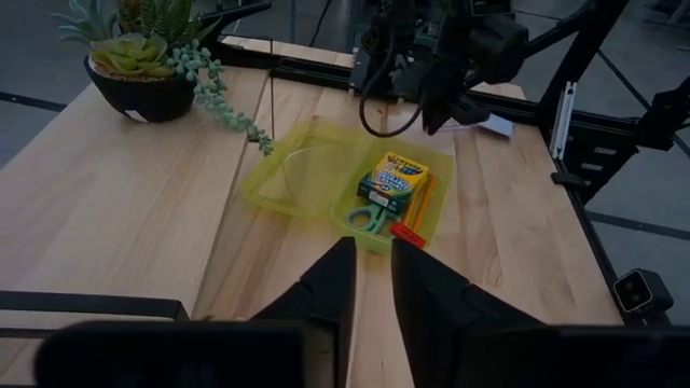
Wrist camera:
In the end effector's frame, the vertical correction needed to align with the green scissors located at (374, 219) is 14 centimetres down.
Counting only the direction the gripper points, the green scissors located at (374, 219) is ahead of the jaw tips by 36 centimetres.
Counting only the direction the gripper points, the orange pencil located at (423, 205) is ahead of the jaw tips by 40 centimetres.
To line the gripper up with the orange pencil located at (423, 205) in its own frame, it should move 10 centimetres to the right and 14 centimetres down.
